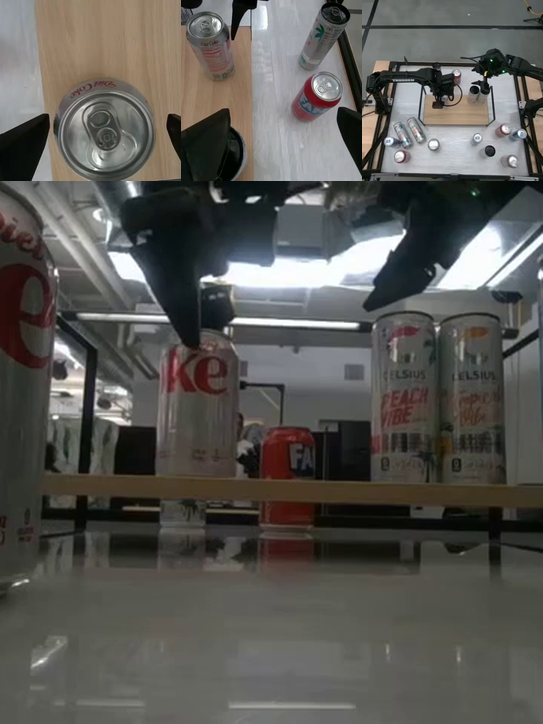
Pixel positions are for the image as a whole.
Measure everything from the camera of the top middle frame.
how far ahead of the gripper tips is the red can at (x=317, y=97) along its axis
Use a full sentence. In the gripper's forward direction, the gap from the tips to the red can at (x=317, y=97) measures 14.6 centimetres.
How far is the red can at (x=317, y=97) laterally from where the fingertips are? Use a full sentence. With respect to the gripper tips, the lateral displacement of the red can at (x=317, y=97) is 6.7 centimetres to the right.
